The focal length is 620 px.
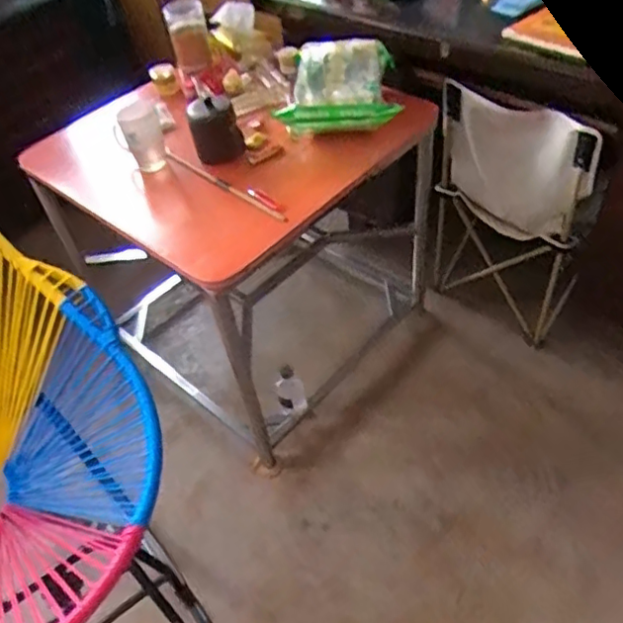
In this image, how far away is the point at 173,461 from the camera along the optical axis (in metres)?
1.552

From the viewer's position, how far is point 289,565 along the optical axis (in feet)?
4.396

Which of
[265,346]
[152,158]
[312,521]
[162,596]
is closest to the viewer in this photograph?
[162,596]

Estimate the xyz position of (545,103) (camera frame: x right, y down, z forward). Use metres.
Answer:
(0.474, -0.422, 1.249)

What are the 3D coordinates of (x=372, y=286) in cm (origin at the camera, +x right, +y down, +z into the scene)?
(16.4, -6.8, 166.3)

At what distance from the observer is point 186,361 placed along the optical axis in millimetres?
1746

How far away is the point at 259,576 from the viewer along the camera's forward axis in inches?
52.93

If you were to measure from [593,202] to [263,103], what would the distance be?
739 millimetres

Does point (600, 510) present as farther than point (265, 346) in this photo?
No

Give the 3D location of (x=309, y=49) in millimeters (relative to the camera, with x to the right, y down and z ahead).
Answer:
(-5, -529, 1248)

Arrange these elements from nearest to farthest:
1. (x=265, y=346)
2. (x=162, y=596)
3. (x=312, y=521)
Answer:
(x=162, y=596)
(x=312, y=521)
(x=265, y=346)

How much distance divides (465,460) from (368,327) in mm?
480

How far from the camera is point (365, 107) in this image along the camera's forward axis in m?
1.173

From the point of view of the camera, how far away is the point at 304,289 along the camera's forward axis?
60.92 inches

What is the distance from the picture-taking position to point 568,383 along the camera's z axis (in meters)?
1.666

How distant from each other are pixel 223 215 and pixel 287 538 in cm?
73.3

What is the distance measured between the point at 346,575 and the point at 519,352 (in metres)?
0.800

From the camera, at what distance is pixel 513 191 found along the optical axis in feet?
4.579

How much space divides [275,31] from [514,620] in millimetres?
1378

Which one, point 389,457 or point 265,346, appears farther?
point 265,346

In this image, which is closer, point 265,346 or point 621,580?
point 621,580

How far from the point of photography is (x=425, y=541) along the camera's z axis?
1.307 metres

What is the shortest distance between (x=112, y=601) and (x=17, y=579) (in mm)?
187
